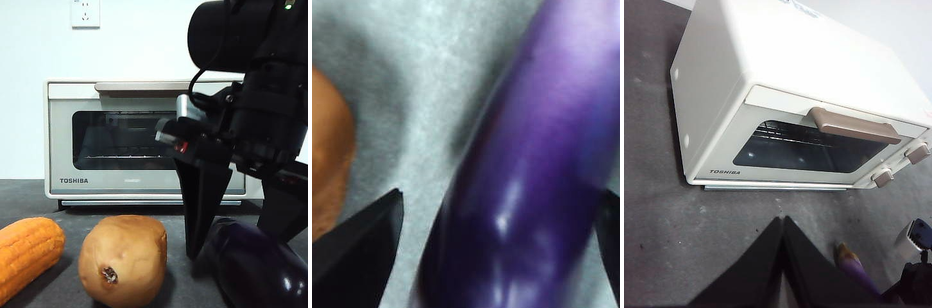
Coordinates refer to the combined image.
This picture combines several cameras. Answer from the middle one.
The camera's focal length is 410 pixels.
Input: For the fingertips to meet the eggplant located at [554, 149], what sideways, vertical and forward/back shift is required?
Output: Right by 12 mm; up by 30 mm; back by 24 mm
